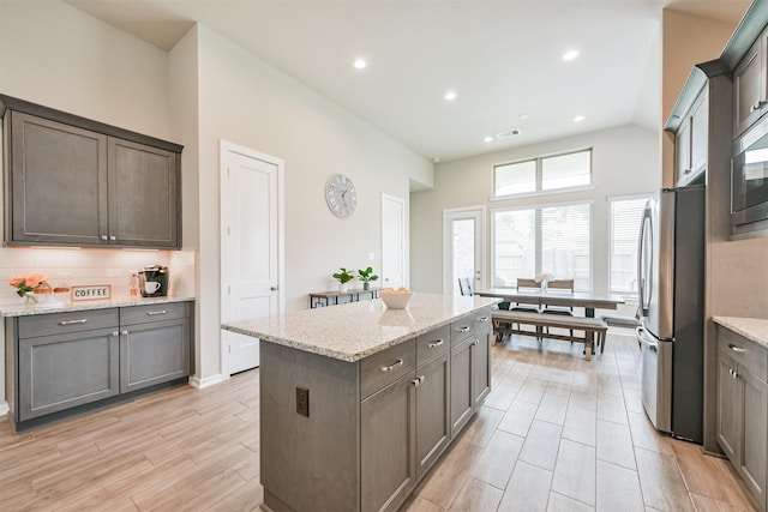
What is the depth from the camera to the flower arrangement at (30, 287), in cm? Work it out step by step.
Edges: (10, 286), (46, 278)
Actual span parallel to the image plane ≈ 28.0 cm
Span in the image = √((46 - 10)² + (286 - 278)²) = 37 px
Focal length ≈ 310 px
Depth = focal length · actual span / span in the image = 310 · 28.0 / 37 = 234.6 cm
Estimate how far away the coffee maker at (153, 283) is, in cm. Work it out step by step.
Edges: (154, 264), (154, 297)
Actual span parallel to the image plane ≈ 31.5 cm
Span in the image = 297 - 264 = 33 px
Depth = focal length · actual span / span in the image = 310 · 31.5 / 33 = 295.9 cm
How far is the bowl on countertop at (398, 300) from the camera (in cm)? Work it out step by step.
Edges: (380, 294), (412, 296)
Actual span parallel to the image plane ≈ 21.8 cm
Span in the image = √((412 - 380)² + (296 - 294)²) = 32 px
Depth = focal length · actual span / span in the image = 310 · 21.8 / 32 = 211.2 cm
